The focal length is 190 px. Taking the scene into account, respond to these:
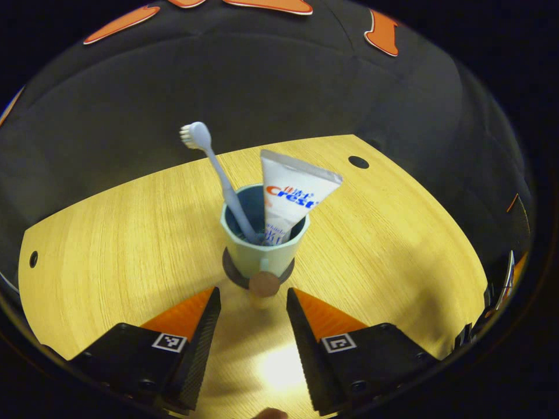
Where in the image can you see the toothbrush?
(220, 180)

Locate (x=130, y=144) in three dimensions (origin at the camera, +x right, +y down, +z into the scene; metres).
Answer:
(-0.276, -0.149, 0.250)

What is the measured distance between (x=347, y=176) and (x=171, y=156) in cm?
39.0

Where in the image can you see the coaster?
(231,272)

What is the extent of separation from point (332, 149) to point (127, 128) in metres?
0.48

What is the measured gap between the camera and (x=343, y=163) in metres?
0.44

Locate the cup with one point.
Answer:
(262, 251)

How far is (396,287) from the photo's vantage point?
0.26m

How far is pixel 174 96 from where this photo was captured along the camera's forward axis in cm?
22.6

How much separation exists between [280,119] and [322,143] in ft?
0.48

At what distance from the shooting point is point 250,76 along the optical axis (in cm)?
26.0

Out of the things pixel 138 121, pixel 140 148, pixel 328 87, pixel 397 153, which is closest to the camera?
pixel 138 121

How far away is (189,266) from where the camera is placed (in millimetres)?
239

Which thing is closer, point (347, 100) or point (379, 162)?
point (347, 100)

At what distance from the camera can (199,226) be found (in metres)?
0.28

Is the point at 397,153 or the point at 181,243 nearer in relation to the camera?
the point at 181,243

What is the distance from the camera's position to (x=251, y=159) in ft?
1.30

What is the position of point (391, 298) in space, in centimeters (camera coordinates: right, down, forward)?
(20.4, 17.0, 24.6)

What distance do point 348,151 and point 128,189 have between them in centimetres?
56.3

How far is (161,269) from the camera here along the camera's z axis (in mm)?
226

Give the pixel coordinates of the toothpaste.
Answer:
(292, 195)
